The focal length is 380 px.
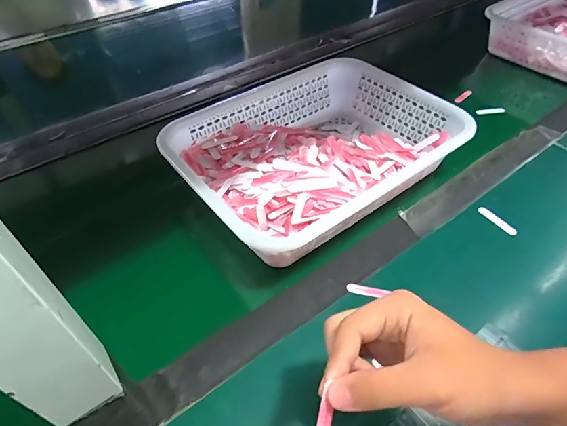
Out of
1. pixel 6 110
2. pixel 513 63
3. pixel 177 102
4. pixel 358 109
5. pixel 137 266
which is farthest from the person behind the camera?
pixel 6 110

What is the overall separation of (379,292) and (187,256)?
234 mm

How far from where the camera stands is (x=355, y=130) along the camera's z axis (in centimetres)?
62.1

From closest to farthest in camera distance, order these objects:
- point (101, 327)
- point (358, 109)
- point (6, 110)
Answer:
point (101, 327)
point (358, 109)
point (6, 110)

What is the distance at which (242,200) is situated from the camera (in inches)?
17.33

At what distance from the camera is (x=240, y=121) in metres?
0.551

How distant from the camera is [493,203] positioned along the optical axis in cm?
49.6

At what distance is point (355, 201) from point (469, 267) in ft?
0.492

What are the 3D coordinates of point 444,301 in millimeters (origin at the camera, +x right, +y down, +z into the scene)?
(174, 96, 410)

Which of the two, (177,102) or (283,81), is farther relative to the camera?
(177,102)

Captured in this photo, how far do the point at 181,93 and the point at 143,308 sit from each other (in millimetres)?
432

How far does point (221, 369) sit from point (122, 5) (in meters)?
1.556

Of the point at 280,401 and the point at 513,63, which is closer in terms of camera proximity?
the point at 280,401

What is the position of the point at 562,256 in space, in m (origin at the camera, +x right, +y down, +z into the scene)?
(0.337, 0.053, 0.456)

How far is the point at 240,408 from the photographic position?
13.04 inches

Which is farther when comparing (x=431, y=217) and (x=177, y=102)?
(x=177, y=102)

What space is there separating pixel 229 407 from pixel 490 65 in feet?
2.810

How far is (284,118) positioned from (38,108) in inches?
37.57

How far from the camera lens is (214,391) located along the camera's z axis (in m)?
0.344

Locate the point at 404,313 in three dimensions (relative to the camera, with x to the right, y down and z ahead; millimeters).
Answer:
(79, 66, 247)

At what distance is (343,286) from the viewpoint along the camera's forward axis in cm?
41.5

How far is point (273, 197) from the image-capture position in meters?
0.427

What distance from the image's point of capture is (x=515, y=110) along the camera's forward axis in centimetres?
83.1
